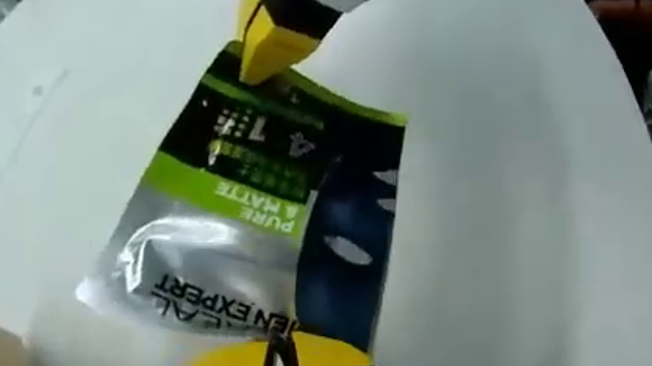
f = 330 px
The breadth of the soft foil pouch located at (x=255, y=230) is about 4.8 in.
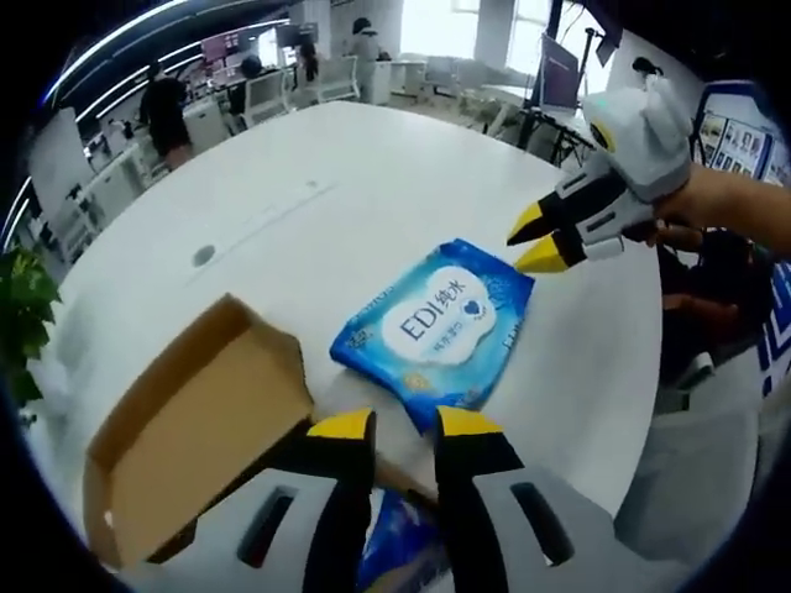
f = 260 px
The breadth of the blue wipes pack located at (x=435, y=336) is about 4.6 in.
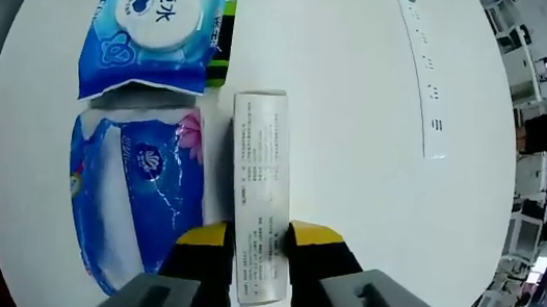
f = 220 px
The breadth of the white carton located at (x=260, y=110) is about 1.0 in.
